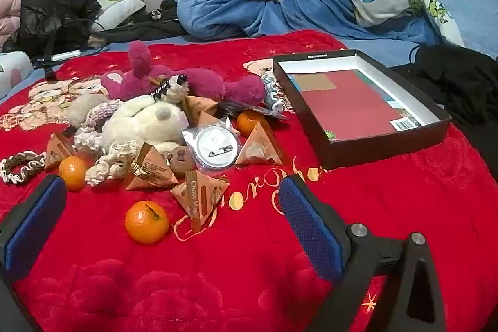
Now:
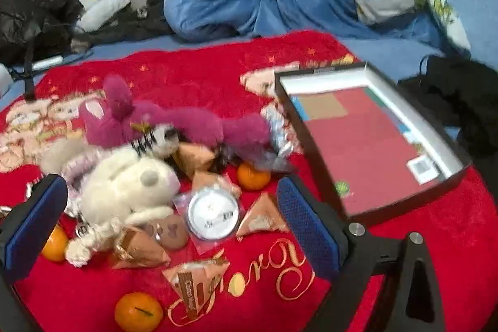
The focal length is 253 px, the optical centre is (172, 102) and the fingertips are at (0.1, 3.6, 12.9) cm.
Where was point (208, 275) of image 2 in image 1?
[211, 182]
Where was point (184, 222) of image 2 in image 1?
[191, 151]
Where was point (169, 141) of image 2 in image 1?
[181, 85]
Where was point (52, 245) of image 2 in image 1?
[73, 172]
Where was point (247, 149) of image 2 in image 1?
[246, 102]
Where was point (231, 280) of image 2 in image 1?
[231, 197]
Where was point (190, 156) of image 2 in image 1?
[197, 104]
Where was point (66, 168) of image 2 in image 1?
[91, 112]
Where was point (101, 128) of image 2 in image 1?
[121, 88]
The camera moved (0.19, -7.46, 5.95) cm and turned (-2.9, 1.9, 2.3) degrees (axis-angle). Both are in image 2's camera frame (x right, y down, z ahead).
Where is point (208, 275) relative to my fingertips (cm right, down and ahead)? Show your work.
Match in image 1: (211, 182)
Lens distortion: too large to triangulate
Depth ≈ 16.1 cm
Right of the camera ≈ 2.8 cm
Down from the camera ≈ 13.4 cm
Offset = (right, down, depth) - fingertips = (2.8, 13.4, 16.1) - (0.1, 3.6, 12.9) = (2.7, 9.8, 3.2) cm
Between the fingers? no
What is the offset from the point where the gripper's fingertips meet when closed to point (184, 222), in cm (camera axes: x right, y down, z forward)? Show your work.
Match in image 1: (191, 151)
Lens distortion: too large to triangulate
Depth ≈ 22.2 cm
Right of the camera ≈ 1.2 cm
Down from the camera ≈ 11.5 cm
Offset = (right, down, depth) - fingertips = (1.2, 11.5, 22.2) - (0.1, 3.6, 12.9) = (1.1, 7.9, 9.3) cm
Between the fingers? no
